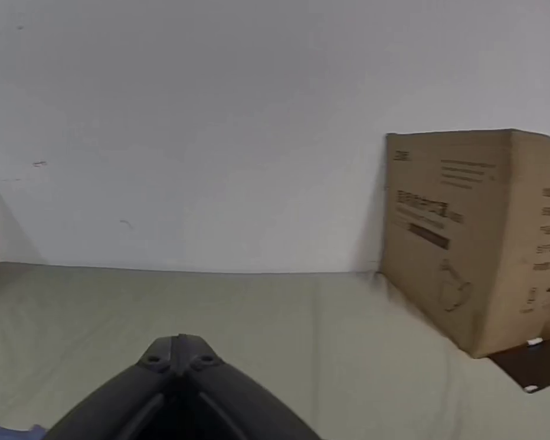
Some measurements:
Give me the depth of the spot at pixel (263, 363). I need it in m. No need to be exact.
Maybe 0.65 m.
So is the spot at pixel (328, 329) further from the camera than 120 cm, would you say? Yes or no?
no
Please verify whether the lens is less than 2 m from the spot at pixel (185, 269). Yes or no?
yes
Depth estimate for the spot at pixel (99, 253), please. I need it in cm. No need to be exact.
That's 108 cm.
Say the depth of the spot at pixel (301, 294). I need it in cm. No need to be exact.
Depth: 100 cm.
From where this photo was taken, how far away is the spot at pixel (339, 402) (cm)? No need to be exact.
Estimated at 55 cm.
